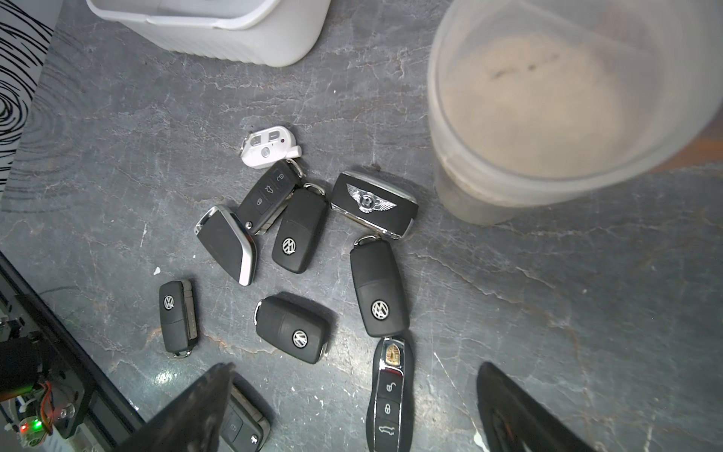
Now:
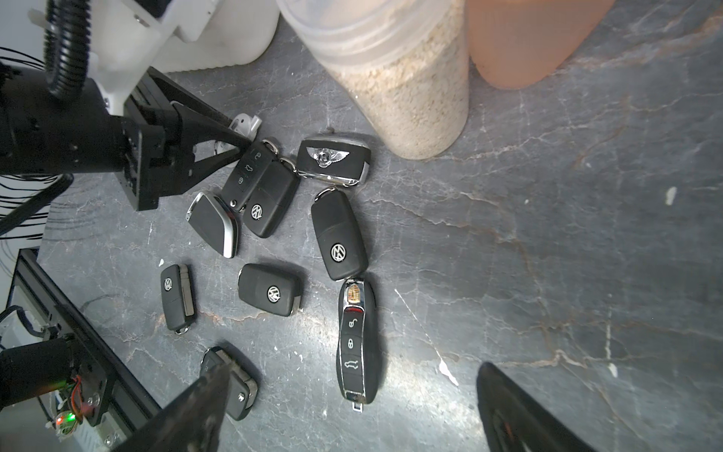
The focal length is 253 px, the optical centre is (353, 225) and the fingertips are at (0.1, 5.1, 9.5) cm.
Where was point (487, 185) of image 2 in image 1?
[545, 266]
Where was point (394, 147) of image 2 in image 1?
[451, 205]
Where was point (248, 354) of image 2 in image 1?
[260, 389]
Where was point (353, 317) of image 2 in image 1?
[392, 381]
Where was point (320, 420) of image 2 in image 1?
out of view
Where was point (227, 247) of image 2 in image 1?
[244, 273]
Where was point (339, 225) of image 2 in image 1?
[383, 280]
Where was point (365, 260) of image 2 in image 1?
[407, 319]
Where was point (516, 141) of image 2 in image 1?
[582, 227]
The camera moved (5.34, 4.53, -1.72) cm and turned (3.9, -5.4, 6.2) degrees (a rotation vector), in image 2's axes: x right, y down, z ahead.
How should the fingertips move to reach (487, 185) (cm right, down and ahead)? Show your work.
In image 1: (545, 266)
Lens distortion: small
With the camera's turn undone = (545, 266) rotated by (-3.9, 5.4, -6.2) degrees = (593, 264)
Disparity in x = 593 − 487 = 106 px
Pixels from centre = 593 − 353 = 240 px
Depth = (focal length × move right − pixels from centre × move ahead) / disparity = (253 × 5.34 − 240 × (-1.72)) / 106 = (1351.02 − (-412.8)) / 106 = 1763.82 / 106 = 16.6 cm
Right of the camera ≈ 8.8 cm
Down from the camera ≈ -2.4 cm
Offset = (right, down, depth) − fingertips = (8.8, -2.4, 16.6) − (0.1, 5.1, 9.5) = (8.7, -7.5, 7.1) cm
Would the fingertips close on that exact spot? no
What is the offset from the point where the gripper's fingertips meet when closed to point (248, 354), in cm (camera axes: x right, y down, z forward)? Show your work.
In image 1: (260, 389)
Lens distortion: small
With the camera's turn undone = (260, 389) rotated by (-3.9, 5.4, -6.2) degrees = (302, 418)
Disparity in y = 418 − 354 = 64 px
Pixels from centre = 418 − 225 = 193 px
Depth = (focal length × move down − pixels from centre × move ahead) / disparity = (253 × 4.53 − 193 × (-1.72)) / 64 = (1146.09 − (-331.96)) / 64 = 1478.05 / 64 = 23.1 cm
Right of the camera ≈ -9.6 cm
Down from the camera ≈ 11.0 cm
Offset = (right, down, depth) − fingertips = (-9.6, 11.0, 23.1) − (0.1, 5.1, 9.5) = (-9.7, 5.9, 13.6) cm
Would the fingertips close on that exact spot? no
